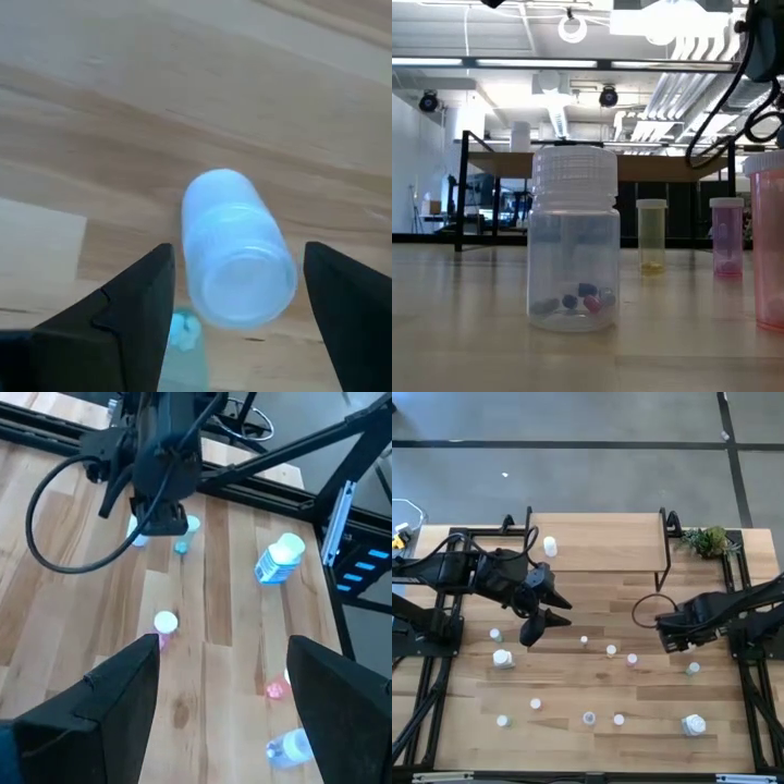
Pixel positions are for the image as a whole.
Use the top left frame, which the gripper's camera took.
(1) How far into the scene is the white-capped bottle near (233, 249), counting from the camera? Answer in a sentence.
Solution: I'd say 0.098 meters.
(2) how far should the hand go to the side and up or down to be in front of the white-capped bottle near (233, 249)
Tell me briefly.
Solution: Roughly 0.005 meters to the left and 0.007 meters up.
